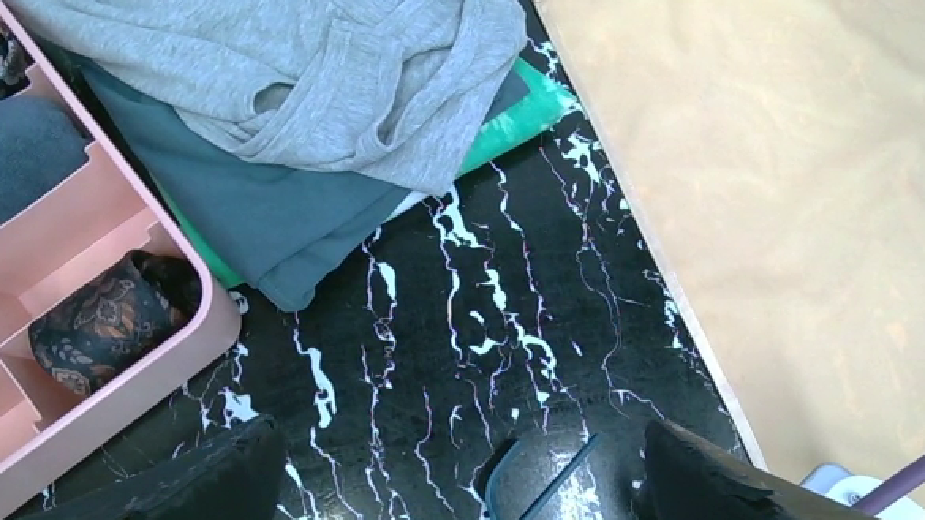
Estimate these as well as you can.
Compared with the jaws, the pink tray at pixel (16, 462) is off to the left.
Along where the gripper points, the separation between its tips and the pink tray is 7.4 cm.
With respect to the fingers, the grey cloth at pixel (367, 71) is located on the left.
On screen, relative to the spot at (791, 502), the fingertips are higher.
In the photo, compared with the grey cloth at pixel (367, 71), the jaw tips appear lower.
